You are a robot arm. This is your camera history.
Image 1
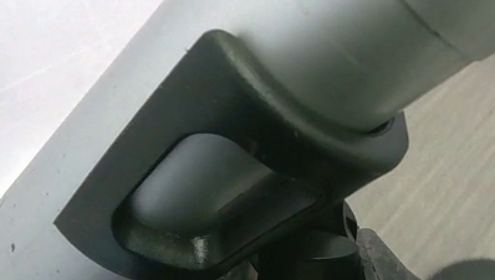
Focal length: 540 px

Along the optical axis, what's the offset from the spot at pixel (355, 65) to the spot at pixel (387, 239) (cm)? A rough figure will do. ~35 centimetres
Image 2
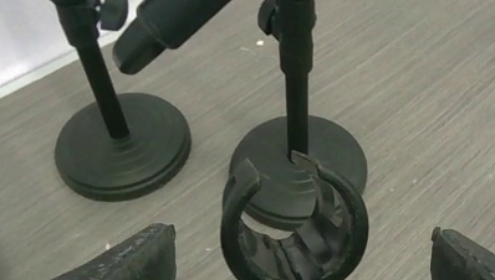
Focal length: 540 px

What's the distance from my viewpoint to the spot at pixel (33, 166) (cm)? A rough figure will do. ~47 centimetres
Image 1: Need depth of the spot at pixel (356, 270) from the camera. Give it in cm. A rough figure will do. ~11 centimetres
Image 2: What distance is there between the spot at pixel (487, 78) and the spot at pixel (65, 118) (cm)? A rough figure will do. ~40 centimetres
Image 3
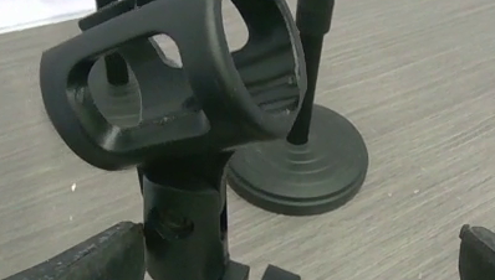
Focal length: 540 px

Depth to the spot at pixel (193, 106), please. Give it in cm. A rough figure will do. ~12 centimetres
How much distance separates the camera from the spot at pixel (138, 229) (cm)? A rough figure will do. ~15 centimetres
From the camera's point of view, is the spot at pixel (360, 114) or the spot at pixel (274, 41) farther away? The spot at pixel (360, 114)
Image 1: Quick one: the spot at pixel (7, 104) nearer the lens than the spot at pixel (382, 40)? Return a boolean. False
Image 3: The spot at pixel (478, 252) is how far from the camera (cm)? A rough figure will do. ~12 centimetres
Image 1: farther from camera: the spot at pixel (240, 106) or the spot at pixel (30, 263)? The spot at pixel (30, 263)
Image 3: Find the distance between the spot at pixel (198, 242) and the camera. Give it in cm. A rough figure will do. ~15 centimetres
